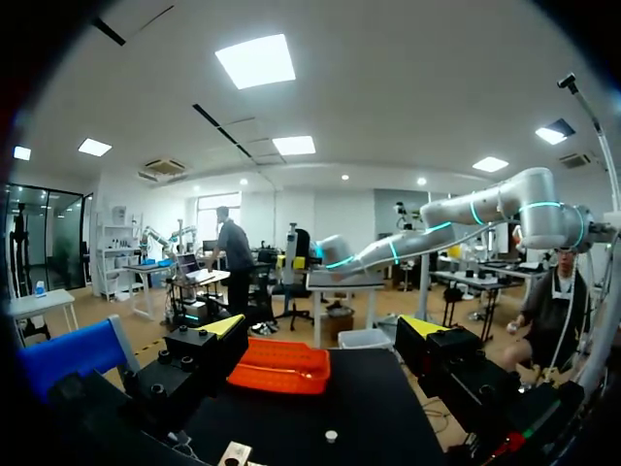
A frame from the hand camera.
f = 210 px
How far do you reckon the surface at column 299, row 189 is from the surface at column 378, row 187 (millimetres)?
Around 2093 millimetres, point to point.

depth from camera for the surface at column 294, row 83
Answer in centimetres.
Around 155.0 centimetres.

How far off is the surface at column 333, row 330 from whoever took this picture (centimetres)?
It's about 218.0 centimetres away.

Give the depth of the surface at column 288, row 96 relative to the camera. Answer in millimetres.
1753 millimetres or so.

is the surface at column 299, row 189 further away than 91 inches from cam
yes

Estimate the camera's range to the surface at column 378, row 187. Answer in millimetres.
5127 millimetres or so.

